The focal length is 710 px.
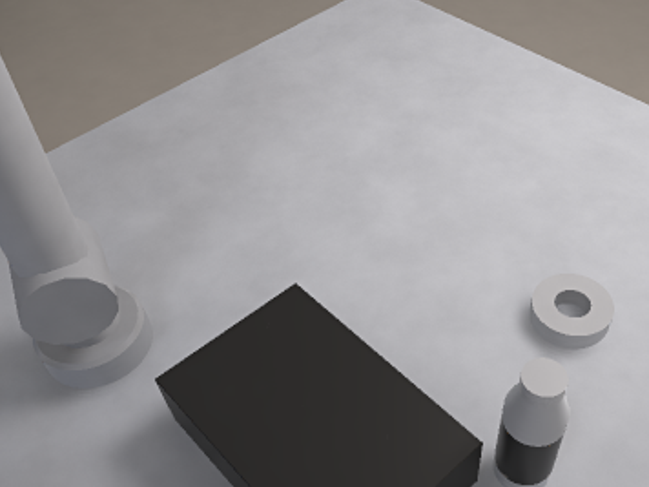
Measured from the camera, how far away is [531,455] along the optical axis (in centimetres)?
46.6

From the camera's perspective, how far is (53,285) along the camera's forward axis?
1.764 feet

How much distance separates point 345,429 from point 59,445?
0.25 m

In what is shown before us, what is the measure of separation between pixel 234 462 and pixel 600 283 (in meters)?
0.38

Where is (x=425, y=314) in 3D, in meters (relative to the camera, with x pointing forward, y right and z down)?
(0.640, 0.093, 0.065)

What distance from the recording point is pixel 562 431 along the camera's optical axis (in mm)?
454

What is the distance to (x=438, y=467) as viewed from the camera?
18.44 inches

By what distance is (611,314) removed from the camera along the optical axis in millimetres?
595

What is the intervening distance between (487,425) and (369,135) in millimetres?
395

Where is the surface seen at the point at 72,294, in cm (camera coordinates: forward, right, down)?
(54.9, -18.8, 3.9)

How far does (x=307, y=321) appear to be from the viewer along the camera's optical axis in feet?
1.87

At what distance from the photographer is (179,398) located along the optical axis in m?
0.53

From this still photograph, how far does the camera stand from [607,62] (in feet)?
6.55

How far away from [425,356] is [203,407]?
197 mm

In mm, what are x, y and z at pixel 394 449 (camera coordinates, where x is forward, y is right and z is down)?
(481, 49, 143)

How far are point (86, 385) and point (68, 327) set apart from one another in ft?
0.23

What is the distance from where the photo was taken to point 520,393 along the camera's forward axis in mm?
444
